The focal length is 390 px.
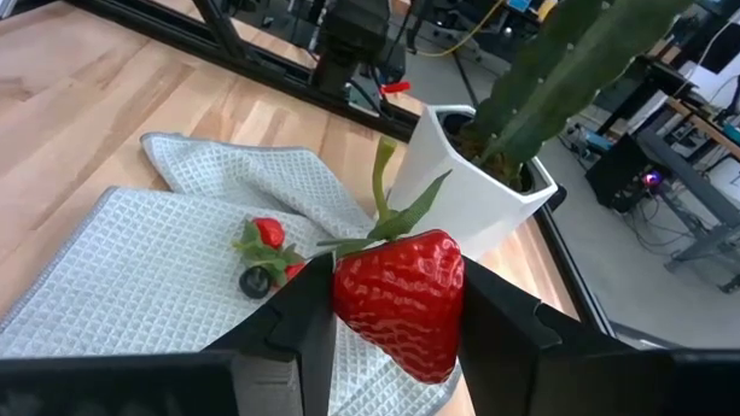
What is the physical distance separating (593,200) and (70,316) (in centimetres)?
348.7

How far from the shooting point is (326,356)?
0.282 feet

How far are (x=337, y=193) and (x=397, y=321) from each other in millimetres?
347

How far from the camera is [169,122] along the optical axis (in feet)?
1.352

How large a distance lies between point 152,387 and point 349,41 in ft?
1.735

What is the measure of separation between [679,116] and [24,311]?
14.232 ft

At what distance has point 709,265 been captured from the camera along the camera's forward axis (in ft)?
10.024

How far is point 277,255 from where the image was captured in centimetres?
31.4

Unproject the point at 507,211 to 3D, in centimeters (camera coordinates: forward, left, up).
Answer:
(34.0, -11.8, -0.3)

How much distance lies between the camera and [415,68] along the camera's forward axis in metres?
3.503

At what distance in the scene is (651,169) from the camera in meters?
2.931

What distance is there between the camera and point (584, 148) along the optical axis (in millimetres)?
3743

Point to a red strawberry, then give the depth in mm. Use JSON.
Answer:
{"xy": [402, 294], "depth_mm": 86}

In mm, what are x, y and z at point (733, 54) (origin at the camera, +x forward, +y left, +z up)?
(3125, -2872, 1211)

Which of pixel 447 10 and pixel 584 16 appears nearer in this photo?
pixel 584 16

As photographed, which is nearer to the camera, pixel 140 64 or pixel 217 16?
pixel 140 64

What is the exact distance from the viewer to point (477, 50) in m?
4.217

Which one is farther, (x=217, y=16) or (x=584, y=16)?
(x=217, y=16)
